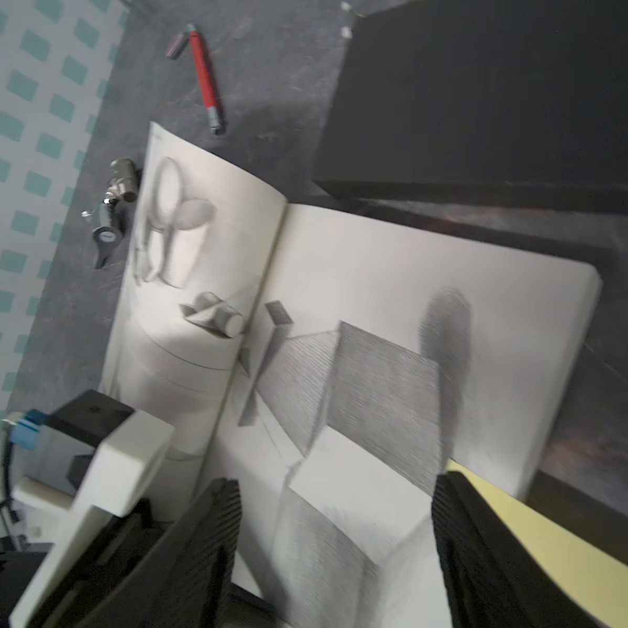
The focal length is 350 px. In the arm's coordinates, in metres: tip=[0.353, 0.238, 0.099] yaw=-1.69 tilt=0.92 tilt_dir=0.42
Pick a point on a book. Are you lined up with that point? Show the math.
Book: pixel (341, 349)
Going straight down, the gripper lands at: (435, 471)
Gap right in the picture ≈ -0.047 m
Gap up in the picture ≈ 0.055 m
Picture right, in the arm's axes = (cos(yaw), sin(yaw)) = (cos(-1.69), sin(-1.69)) = (-0.119, -0.993)
Picture up, in the arm's axes = (-sin(yaw), cos(yaw)) = (0.993, -0.119)
Move = gap right · picture right + gap up · picture up = -0.047 · (-0.119, -0.993) + 0.055 · (0.993, -0.119) = (0.060, 0.040) m
Target = tip + move = (0.353, 0.238) + (0.060, 0.040) = (0.413, 0.278) m
Distance to move = √(0.060² + 0.040²) = 0.072 m
Lined up (within 0.02 m)? 0.072 ≥ 0.02, so no
